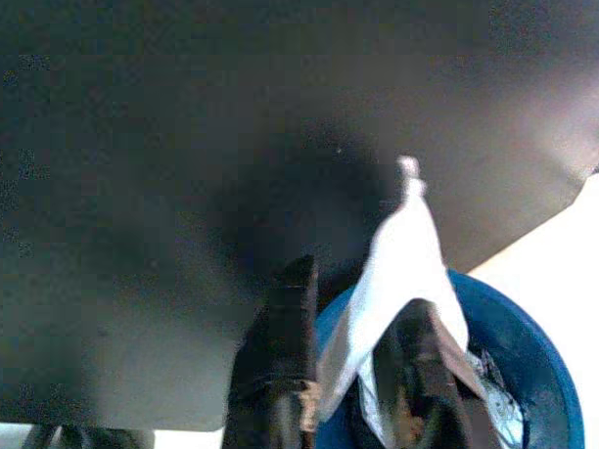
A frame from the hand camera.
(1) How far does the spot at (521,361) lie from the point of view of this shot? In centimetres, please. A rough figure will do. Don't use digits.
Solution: forty-four centimetres
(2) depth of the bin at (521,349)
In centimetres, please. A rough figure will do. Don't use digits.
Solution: forty-three centimetres
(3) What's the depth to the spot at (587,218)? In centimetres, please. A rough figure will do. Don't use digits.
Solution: sixty-seven centimetres
